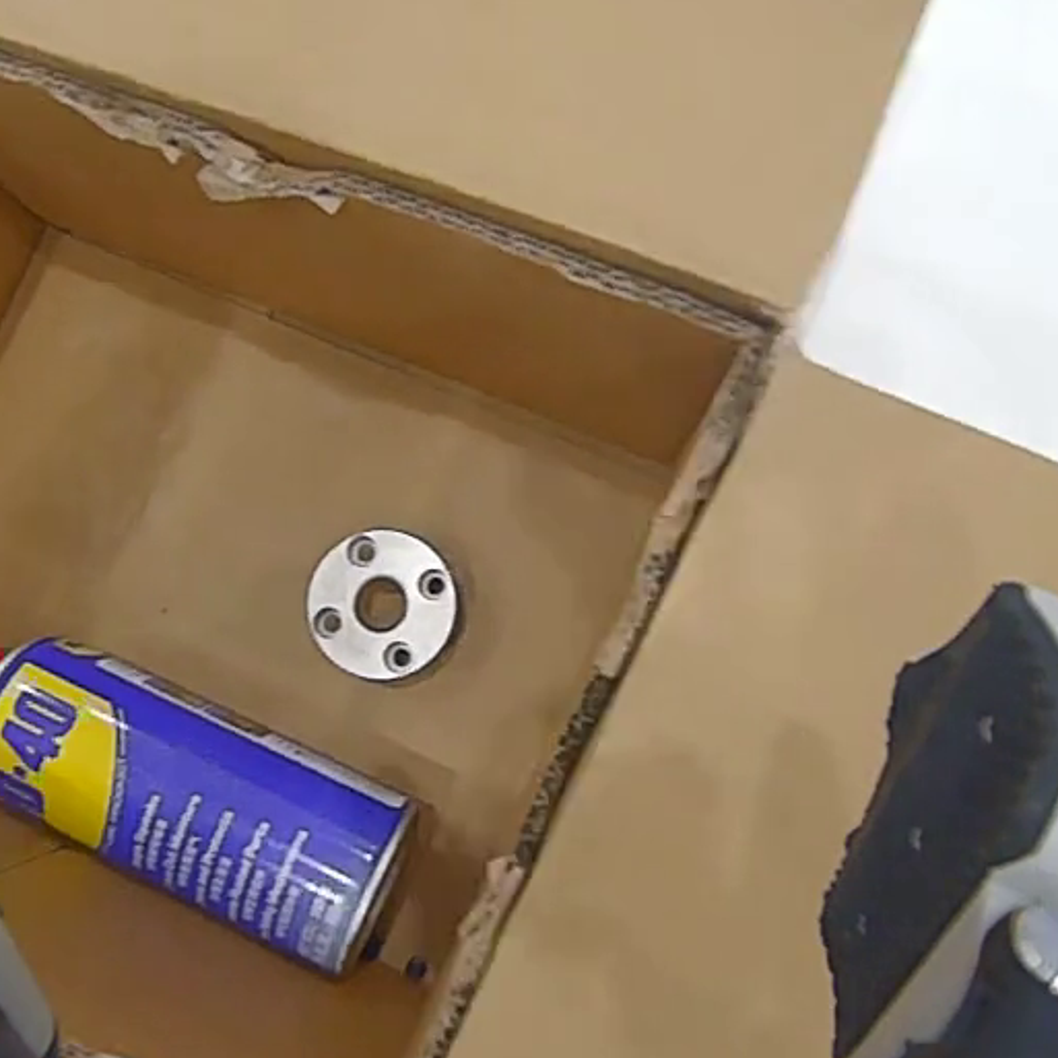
**Question:** Could you tell me whether the hollow metal bearing cylinder at (378, 588) would fit into a gap 1.4 inches wide? True or false?
**Answer:** false

**Question:** How far away does the hollow metal bearing cylinder at (378, 588) sit from the point where this was shot, in inches? A rough figure will do.
**Answer:** 15 inches

**Question:** Is it the cardboard box or the spray can at (194, 799) that's closer to the camera?
**Answer:** the cardboard box

**Question:** How far apart, point to point, are the spray can at (194, 799) and the cardboard box at (269, 104), in inches? A rough figure will do.
**Answer:** 8 inches

